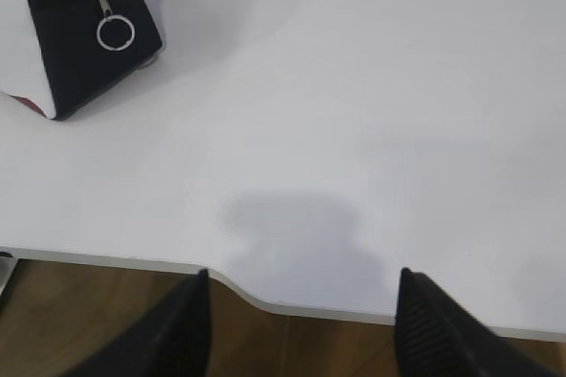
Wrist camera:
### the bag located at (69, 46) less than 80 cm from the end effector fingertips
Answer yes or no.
Yes.

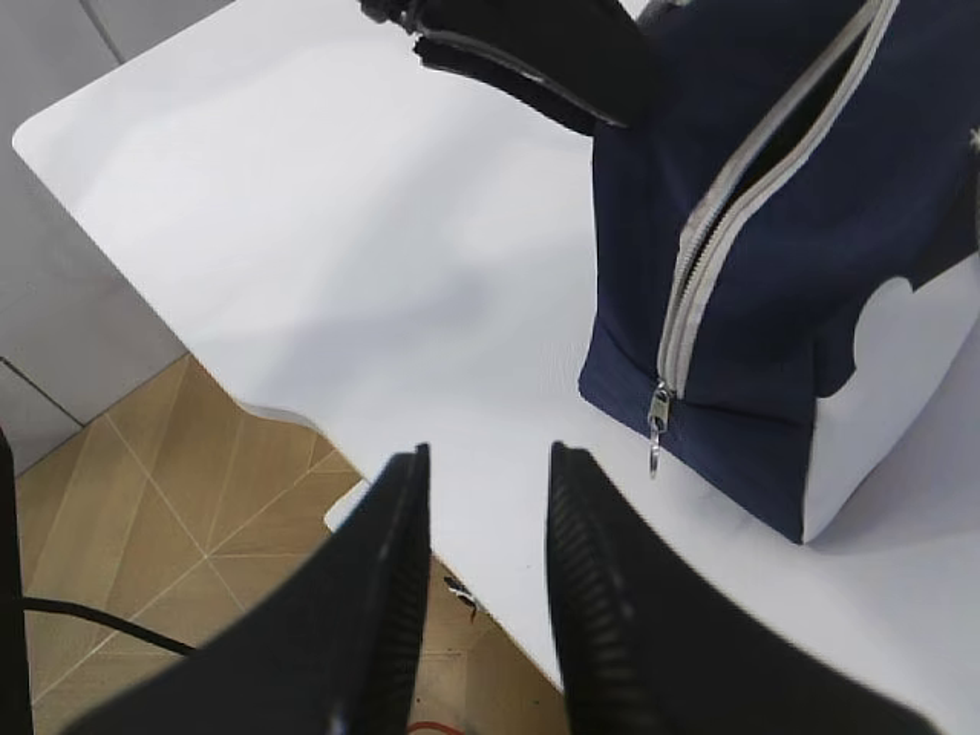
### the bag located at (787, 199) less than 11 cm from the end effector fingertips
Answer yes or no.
No.

